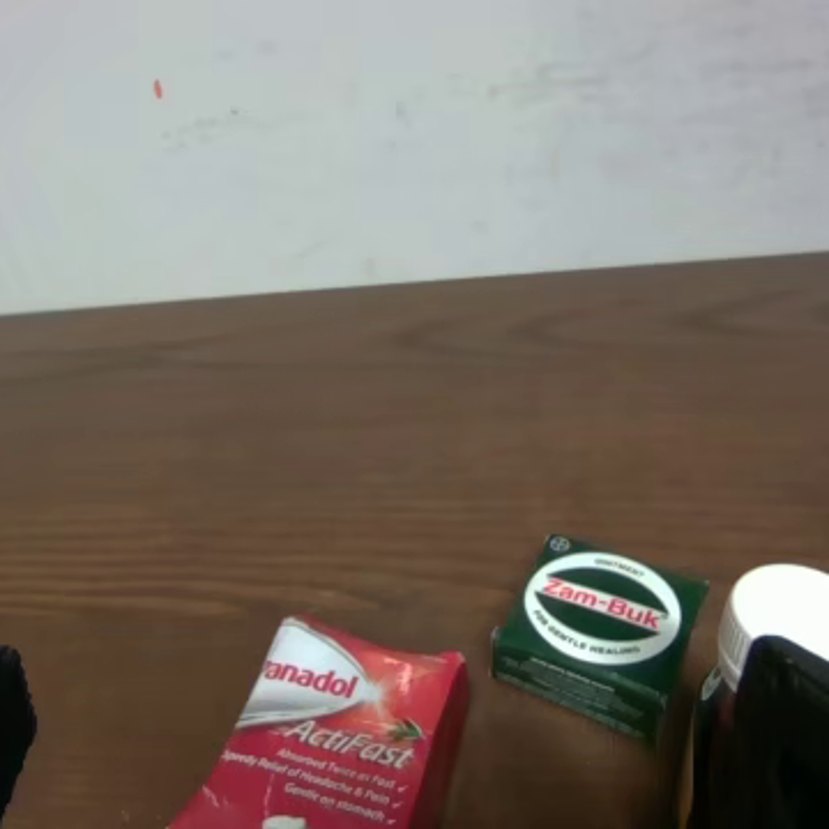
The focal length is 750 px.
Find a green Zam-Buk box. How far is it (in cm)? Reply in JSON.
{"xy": [592, 636], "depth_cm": 26.7}
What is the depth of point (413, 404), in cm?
45.9
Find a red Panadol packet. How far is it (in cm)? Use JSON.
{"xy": [341, 747], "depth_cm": 22.9}
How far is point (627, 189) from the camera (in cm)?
56.6
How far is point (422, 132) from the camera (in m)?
0.56
